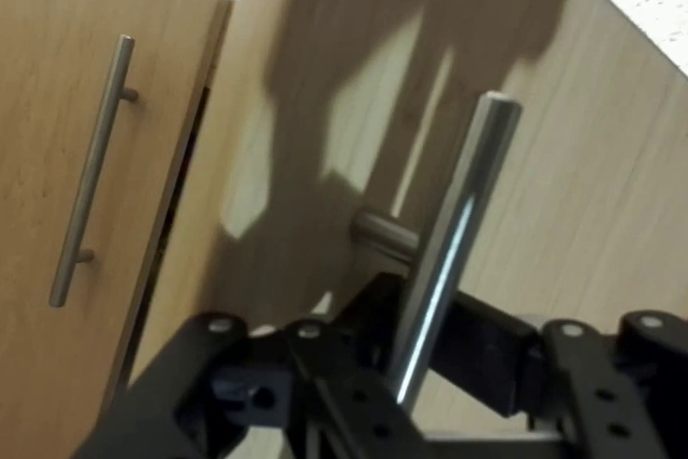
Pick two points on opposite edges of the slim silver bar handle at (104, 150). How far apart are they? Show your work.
Actual size ≈ 19.9 cm
Endpoints: (61, 306), (134, 44)
Apparent size = √((134 - 61)² + (306 - 44)²) = 272 px
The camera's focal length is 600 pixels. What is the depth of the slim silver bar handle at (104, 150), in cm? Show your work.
Distance = focal length · actual size / apparent size = 600 · 19.9 / 272 = 43.9 cm
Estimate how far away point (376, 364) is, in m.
0.105
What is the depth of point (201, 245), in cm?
13.7
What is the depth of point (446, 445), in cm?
8.6
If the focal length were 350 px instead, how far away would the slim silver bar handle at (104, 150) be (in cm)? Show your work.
Distance = focal length · actual size / apparent size = 350 · 19.9 / 272 = 25.6 cm
